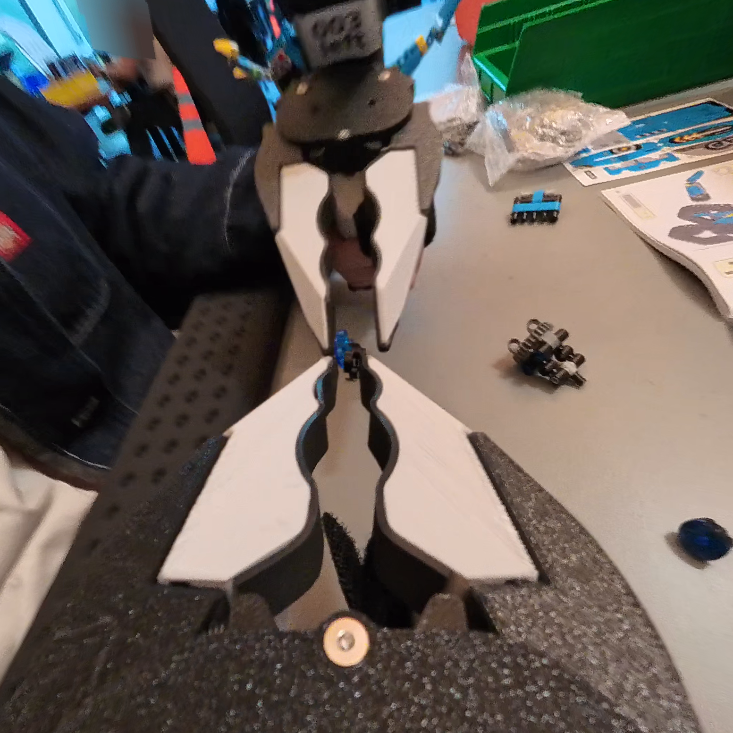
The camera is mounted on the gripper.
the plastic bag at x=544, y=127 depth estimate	0.401 m
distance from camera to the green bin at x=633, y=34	0.441 m
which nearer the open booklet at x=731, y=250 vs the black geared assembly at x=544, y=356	the black geared assembly
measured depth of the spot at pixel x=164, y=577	0.059 m
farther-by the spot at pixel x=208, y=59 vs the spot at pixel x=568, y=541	1.041 m
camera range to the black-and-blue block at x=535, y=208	0.357 m
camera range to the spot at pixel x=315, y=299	0.173 m
